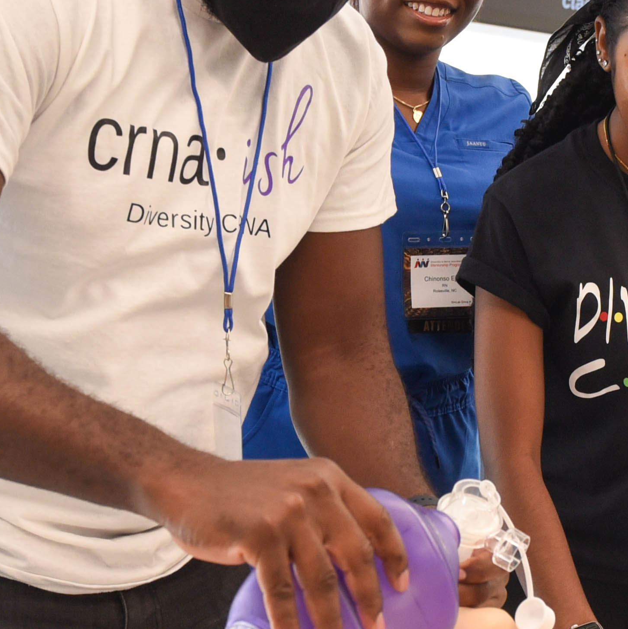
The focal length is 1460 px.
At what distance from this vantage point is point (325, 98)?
1.26m

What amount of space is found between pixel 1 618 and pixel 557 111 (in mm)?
983

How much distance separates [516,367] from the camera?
4.94 feet

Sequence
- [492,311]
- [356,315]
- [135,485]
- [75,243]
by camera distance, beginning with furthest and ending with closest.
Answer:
1. [492,311]
2. [356,315]
3. [75,243]
4. [135,485]

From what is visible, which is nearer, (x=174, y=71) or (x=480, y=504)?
(x=480, y=504)

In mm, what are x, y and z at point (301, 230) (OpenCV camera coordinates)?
(-10, -70, 1236)

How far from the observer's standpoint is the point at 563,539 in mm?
1485

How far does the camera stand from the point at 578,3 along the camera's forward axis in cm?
533

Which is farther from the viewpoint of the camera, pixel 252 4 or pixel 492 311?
pixel 492 311

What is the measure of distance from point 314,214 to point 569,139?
1.63 ft

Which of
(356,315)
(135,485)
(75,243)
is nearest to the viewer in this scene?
(135,485)

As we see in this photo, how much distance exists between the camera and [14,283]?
110 centimetres

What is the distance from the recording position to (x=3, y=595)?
1.09 meters

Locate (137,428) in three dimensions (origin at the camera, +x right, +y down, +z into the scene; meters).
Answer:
(-0.10, 0.06, 0.83)

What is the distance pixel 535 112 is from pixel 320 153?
65cm

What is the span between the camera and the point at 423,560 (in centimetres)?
75

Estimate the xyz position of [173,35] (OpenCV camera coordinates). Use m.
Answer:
(-0.11, -0.21, 1.15)

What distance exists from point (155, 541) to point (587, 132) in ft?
2.53

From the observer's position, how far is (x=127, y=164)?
110cm

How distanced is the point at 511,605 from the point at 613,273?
1.47 ft

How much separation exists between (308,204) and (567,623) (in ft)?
1.70

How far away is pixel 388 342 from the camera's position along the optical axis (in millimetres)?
1302

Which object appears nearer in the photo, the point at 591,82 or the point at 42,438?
the point at 42,438
